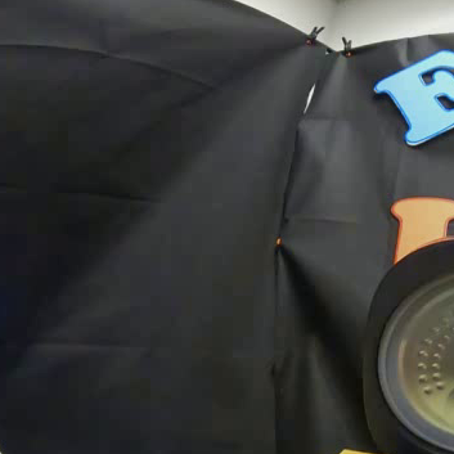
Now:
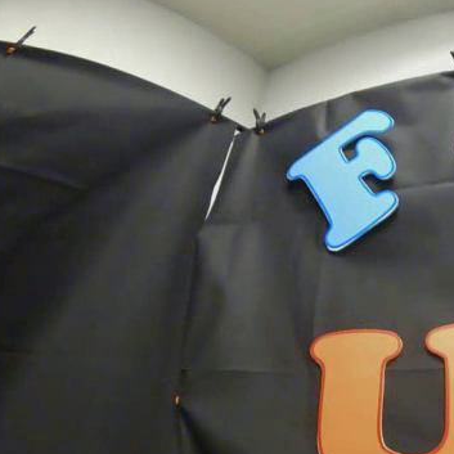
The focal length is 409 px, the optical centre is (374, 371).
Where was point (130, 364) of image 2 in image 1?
[245, 214]
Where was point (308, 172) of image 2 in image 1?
[392, 89]
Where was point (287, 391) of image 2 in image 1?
[371, 236]
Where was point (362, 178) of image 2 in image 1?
[437, 98]
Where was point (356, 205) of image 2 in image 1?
[431, 115]
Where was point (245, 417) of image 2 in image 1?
[335, 257]
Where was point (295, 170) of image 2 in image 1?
[381, 86]
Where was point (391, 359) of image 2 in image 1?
[452, 219]
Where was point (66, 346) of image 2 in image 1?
[197, 196]
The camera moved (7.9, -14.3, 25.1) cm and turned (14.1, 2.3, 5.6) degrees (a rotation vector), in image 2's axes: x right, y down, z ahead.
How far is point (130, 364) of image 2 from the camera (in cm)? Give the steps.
In image 1: (245, 214)
Lens distortion: too large to triangulate
Depth ≈ 63.7 cm
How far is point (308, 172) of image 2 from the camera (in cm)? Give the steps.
In image 1: (392, 89)
Lens distortion: too large to triangulate
Depth ≈ 77.1 cm
